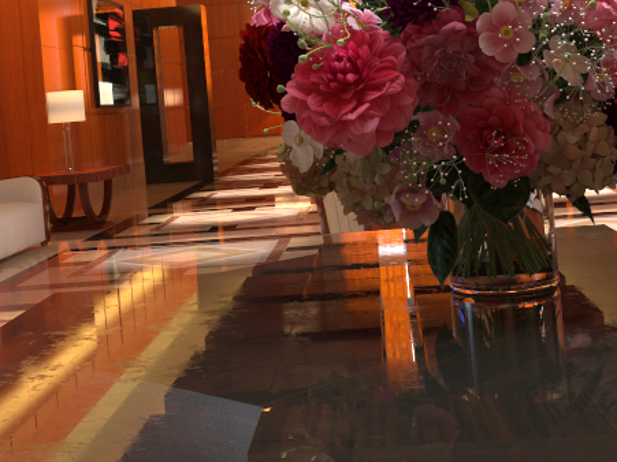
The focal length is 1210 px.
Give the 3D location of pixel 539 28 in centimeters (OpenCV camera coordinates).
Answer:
(27, -24, 141)

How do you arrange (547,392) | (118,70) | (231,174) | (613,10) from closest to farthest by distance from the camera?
(547,392), (613,10), (118,70), (231,174)

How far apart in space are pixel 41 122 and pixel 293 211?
9.60 ft

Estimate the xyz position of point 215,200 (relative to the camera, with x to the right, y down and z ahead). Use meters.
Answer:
(-1.02, -0.34, 13.33)

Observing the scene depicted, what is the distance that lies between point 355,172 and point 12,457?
0.59 meters

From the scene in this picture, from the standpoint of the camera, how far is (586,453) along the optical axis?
2.91ft

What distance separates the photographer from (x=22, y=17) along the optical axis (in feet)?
39.9

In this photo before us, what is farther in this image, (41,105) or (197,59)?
(197,59)

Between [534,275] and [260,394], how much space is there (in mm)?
542

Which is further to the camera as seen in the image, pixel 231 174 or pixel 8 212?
pixel 231 174

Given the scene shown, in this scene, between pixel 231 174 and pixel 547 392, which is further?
pixel 231 174

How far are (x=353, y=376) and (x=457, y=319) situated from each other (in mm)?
282

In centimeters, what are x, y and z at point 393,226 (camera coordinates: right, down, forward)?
(38, -2, 545)

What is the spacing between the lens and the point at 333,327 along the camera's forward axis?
1.43 m

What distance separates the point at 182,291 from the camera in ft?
5.87

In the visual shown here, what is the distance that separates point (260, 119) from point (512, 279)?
27.2 meters

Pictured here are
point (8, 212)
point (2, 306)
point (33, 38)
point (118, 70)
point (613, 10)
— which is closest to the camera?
point (613, 10)

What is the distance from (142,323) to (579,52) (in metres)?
0.63

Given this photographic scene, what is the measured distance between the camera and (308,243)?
7.42 feet

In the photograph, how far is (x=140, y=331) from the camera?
149cm

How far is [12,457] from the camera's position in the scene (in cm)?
98

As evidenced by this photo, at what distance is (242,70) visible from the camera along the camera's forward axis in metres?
1.59

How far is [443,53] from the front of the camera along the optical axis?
4.41 feet
